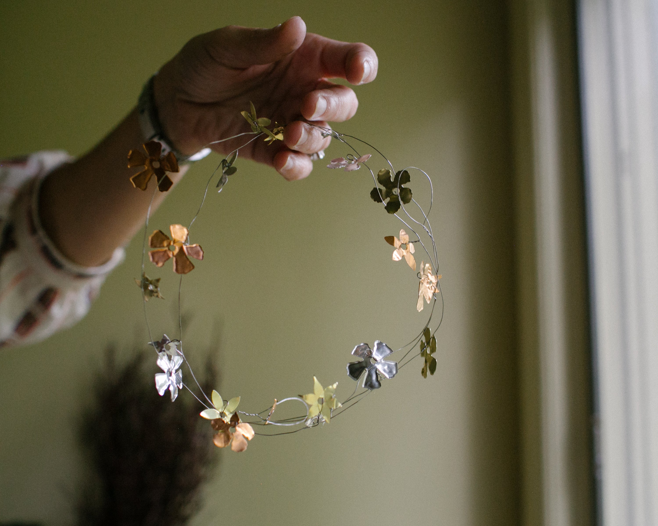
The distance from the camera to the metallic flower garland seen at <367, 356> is 15.9 in.
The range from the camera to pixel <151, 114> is 22.3 in.
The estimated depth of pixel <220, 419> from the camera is 15.9 in.
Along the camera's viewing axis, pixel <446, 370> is 23.7 in out.
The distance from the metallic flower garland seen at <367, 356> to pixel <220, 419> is 3.8 in.
